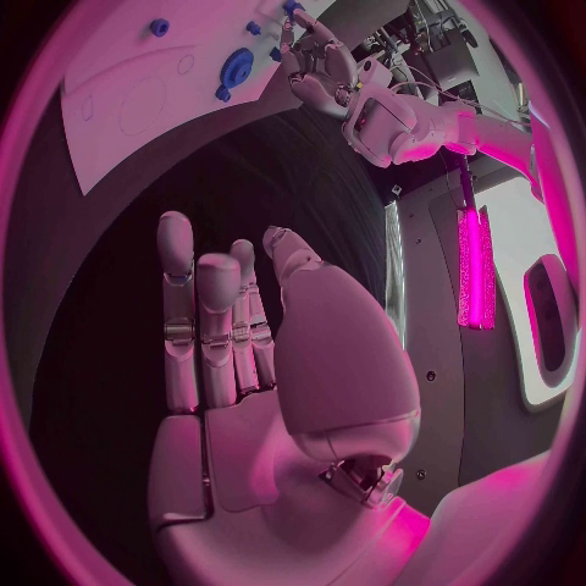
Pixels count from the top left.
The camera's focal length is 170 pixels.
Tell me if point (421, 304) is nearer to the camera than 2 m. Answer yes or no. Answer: yes
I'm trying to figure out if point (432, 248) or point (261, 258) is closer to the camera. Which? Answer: point (261, 258)
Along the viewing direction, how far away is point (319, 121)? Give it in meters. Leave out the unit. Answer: 1.6
